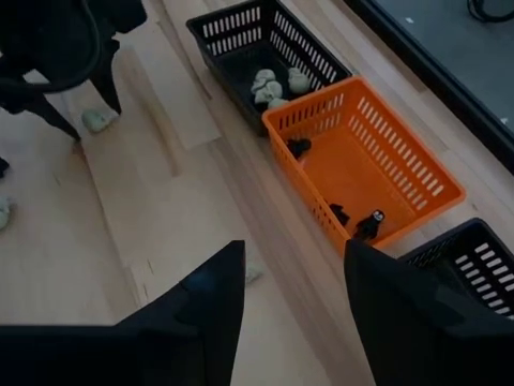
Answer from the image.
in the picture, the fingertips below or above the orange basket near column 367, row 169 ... below
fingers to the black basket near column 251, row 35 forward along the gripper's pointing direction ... 14.6 inches
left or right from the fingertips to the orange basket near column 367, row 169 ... right
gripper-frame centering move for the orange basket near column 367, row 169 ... right: 3.9 inches, then down: 1.8 inches
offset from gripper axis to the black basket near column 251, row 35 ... left: 0.9 inches, then up: 3.5 inches
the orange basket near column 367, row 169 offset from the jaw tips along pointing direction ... 9.8 inches
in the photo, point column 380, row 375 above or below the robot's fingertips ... below
